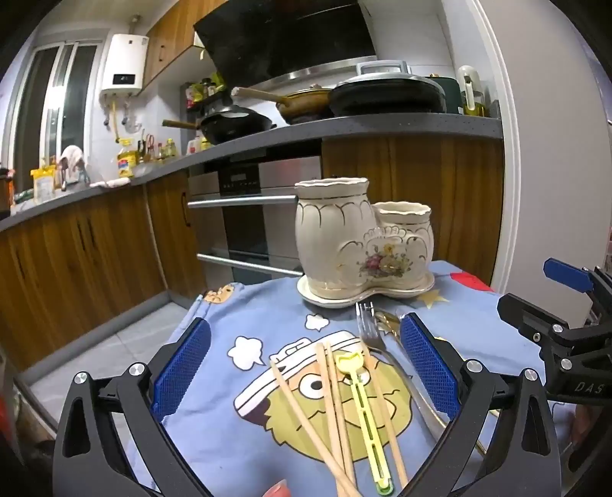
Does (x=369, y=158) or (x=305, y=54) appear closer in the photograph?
(x=369, y=158)

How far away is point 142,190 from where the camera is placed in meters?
1.029

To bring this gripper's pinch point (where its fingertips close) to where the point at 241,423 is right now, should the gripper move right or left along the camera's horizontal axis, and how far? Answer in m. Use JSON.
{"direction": "left", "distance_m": 0.048}

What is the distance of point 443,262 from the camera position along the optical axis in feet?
1.237

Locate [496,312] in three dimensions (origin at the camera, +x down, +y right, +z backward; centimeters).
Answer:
(7.6, 24.0, -21.8)

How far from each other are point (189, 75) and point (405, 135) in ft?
5.205

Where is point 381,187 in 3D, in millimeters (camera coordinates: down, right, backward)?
(-147, 170, -504)

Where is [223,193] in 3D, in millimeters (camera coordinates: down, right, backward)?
(-200, -282, -750)

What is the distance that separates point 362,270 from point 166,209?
3.440 feet

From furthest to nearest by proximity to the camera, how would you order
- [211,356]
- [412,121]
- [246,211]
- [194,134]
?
1. [194,134]
2. [246,211]
3. [412,121]
4. [211,356]

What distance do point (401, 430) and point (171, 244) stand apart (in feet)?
3.924

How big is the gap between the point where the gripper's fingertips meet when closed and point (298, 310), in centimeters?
15.7

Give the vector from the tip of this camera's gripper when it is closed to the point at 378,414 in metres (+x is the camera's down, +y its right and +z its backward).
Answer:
(0.085, 0.053, -0.007)

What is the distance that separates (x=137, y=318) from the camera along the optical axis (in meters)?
1.067

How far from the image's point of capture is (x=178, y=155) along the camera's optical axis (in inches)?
56.06

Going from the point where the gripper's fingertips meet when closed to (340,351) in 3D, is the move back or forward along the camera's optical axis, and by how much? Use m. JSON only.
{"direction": "forward", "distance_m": 0.083}

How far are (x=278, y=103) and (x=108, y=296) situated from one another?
1228 millimetres

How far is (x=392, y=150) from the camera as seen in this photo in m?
0.462

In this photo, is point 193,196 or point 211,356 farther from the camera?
point 193,196

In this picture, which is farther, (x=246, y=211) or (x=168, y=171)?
(x=168, y=171)

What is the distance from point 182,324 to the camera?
0.838 ft

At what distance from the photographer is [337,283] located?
26.0cm

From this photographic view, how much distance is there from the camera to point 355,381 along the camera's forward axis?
16.8 centimetres

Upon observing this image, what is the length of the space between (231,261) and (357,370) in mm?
666

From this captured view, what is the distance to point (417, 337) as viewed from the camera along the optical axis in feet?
0.297

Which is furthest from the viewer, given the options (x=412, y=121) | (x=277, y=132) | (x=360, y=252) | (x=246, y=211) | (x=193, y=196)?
(x=193, y=196)

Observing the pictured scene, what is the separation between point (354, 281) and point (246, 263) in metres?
0.543
